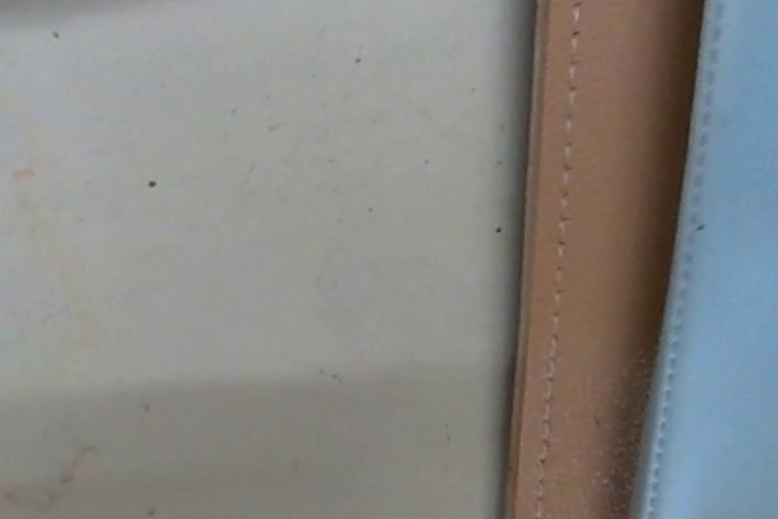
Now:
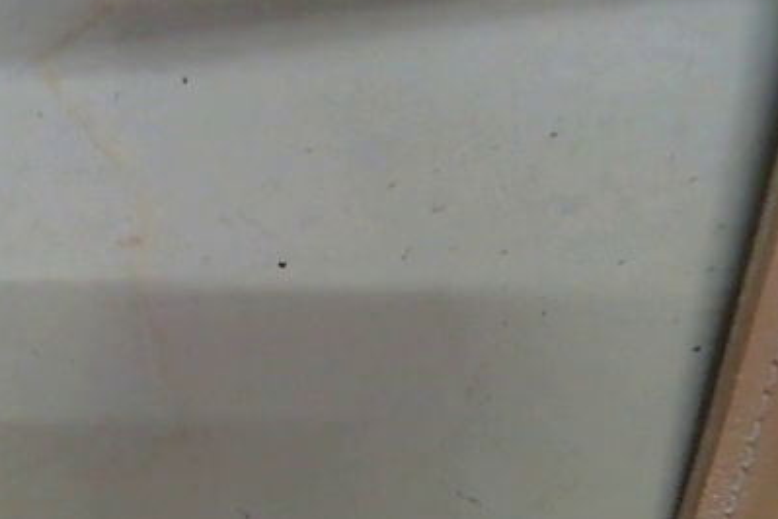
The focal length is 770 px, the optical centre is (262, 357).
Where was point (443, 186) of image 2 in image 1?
[275, 108]
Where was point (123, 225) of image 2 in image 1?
[16, 160]
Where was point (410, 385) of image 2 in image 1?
[270, 280]
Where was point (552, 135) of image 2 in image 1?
[357, 61]
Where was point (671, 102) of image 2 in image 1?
[446, 28]
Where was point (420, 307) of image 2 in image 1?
[269, 212]
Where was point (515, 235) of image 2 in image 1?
[339, 145]
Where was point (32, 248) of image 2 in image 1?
out of view
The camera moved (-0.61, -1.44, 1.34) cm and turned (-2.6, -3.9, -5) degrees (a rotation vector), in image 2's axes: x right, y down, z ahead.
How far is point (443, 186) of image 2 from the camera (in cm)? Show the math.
Same point in image 1: (275, 108)
Lens distortion: small
With the camera's turn undone = (275, 108) rotated by (2.6, 3.9, 5) degrees = (352, 72)
Disparity in y = 72 - 186 = -114 px
Pixels from centre = 72 - 357 = -285 px
Depth = (focal length * move down - pixels from centre * move ahead) / disparity = (770 * (-1.44) - (-285) * 1.34) / (-114) = (-1108.8 - (-381.9)) / (-114) = -726.9 / (-114) = 6.4 cm
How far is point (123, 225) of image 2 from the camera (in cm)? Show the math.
Same point in image 1: (16, 160)
Lens distortion: small
With the camera's turn undone = (16, 160) rotated by (2.6, 3.9, 5) degrees = (89, 108)
Disparity in y = 108 - 225 = -117 px
Pixels from centre = 108 - 357 = -249 px
Depth = (focal length * move down - pixels from centre * move ahead) / disparity = (770 * (-1.44) - (-249) * 1.34) / (-117) = (-1108.8 - (-333.66)) / (-117) = -775.14 / (-117) = 6.6 cm
